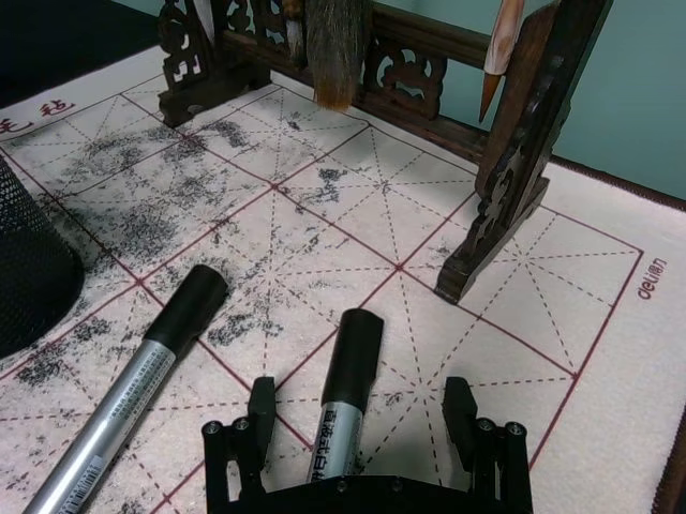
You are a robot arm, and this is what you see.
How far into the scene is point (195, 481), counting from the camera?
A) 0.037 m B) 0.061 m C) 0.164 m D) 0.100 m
C
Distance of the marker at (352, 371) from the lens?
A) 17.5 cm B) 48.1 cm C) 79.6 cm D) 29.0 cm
A
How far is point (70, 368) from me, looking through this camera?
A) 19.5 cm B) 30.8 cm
A
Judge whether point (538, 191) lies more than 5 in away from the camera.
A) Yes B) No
A
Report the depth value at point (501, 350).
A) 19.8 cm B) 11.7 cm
A
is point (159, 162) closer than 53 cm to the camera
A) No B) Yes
B
